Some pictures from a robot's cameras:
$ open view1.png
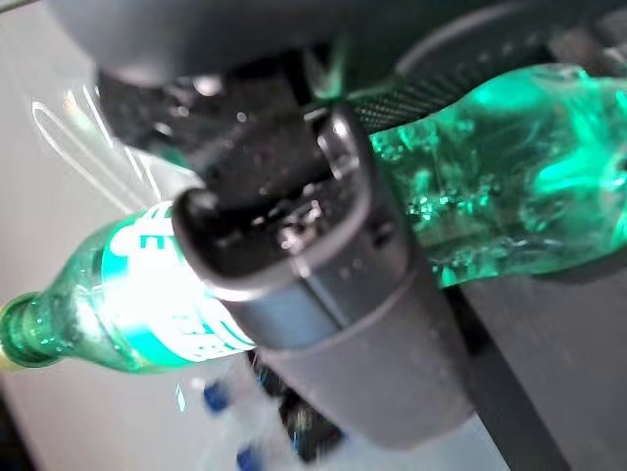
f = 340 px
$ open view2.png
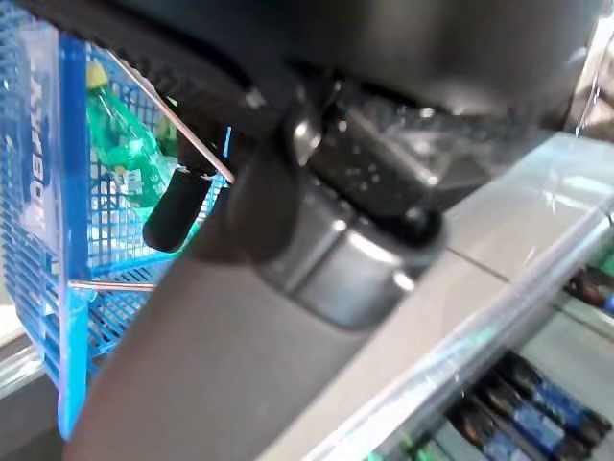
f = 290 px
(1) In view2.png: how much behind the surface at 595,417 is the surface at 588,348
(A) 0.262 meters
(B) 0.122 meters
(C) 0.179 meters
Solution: (B)
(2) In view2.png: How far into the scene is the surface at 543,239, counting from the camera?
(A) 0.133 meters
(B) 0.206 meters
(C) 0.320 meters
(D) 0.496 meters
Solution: (D)
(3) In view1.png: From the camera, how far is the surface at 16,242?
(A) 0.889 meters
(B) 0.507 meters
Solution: (B)
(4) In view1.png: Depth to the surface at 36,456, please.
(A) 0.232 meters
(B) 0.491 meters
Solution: (B)
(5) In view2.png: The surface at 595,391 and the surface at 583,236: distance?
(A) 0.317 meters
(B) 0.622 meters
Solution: (A)
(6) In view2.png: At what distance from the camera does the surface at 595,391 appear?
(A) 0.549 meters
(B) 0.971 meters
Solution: (A)
